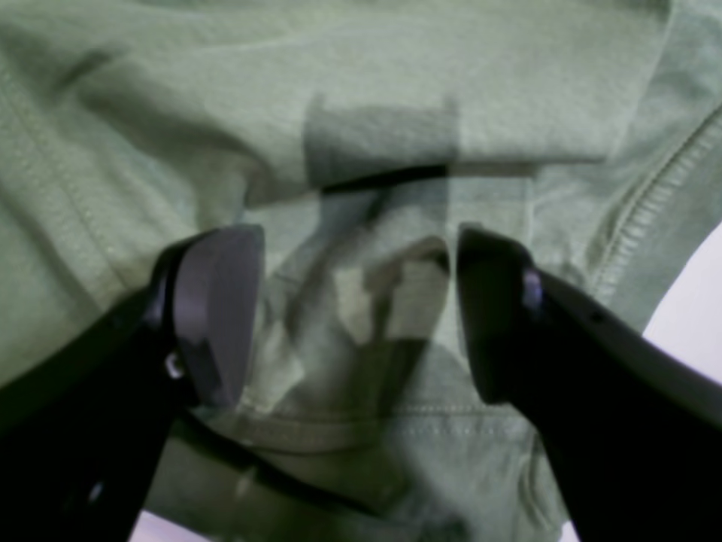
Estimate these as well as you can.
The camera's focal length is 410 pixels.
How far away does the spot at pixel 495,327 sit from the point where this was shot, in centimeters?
8.8 centimeters
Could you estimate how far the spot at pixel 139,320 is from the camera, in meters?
0.073 meters
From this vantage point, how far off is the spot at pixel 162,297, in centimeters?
7.8 centimeters
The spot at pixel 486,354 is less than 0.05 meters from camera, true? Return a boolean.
false
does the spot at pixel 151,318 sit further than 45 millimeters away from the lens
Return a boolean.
true
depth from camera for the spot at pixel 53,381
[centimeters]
6.0 centimeters
